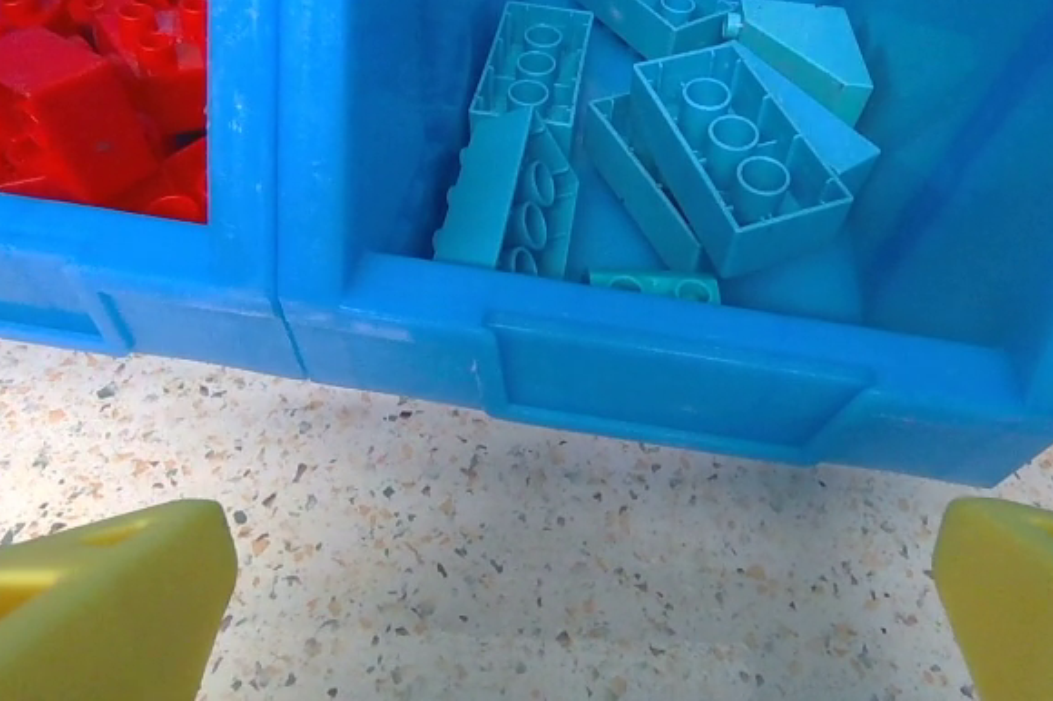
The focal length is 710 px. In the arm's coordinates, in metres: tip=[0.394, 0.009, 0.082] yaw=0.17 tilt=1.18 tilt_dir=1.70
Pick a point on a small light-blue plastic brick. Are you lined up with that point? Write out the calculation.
Small light-blue plastic brick: pixel (756, 193)
Spot straight below the gripper: (546, 663)
Error right in the picture ≈ 0.045 m
Error up in the picture ≈ 0.091 m
Picture right, in the arm's axes = (cos(yaw), sin(yaw)) = (cos(0.17), sin(0.17)) = (0.986, 0.169)
Picture up, in the arm's axes = (-sin(yaw), cos(yaw)) = (-0.169, 0.986)
Move = error right × picture right + error up × picture up = 0.045 × (0.986, 0.169) + 0.091 × (-0.169, 0.986) = (0.029, 0.097) m
Target = tip + move = (0.394, 0.009) + (0.029, 0.097) = (0.423, 0.106) m
Length of the move = √(0.029² + 0.097²) = 0.101 m
Lined up (within 0.02 m)? 0.101 ≥ 0.02, so no
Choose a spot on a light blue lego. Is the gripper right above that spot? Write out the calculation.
Light blue lego: pixel (663, 11)
Spot straight below the gripper: (546, 663)
Error right in the picture ≈ 0.036 m
Error up in the picture ≈ 0.208 m
Picture right, in the arm's axes = (cos(yaw), sin(yaw)) = (cos(0.17), sin(0.17)) = (0.986, 0.169)
Picture up, in the arm's axes = (-sin(yaw), cos(yaw)) = (-0.169, 0.986)
Move = error right × picture right + error up × picture up = 0.036 × (0.986, 0.169) + 0.208 × (-0.169, 0.986) = (0.000, 0.211) m
Target = tip + move = (0.394, 0.009) + (0.000, 0.211) = (0.394, 0.220) m
Length of the move = √(0.000² + 0.211²) = 0.211 m
Lined up (within 0.02 m)? 0.211 ≥ 0.02, so no
